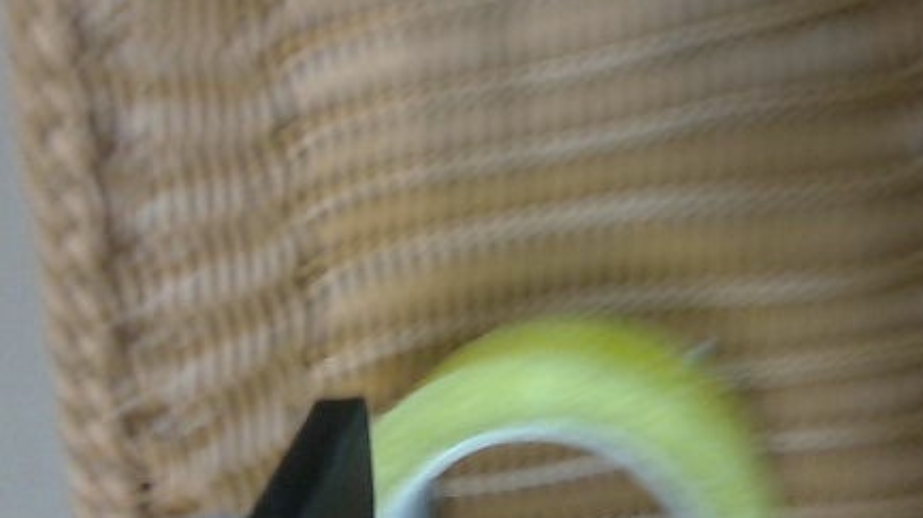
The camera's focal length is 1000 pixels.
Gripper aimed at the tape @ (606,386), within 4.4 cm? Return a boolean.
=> true
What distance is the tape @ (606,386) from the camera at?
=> about 22.3 cm
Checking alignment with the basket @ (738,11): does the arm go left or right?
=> right
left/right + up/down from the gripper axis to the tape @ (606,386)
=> left: 1.1 cm and down: 2.0 cm
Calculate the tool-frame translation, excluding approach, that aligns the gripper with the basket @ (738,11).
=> right: 2.2 cm and up: 6.0 cm
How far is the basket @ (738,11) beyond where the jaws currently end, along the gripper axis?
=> about 11.3 cm
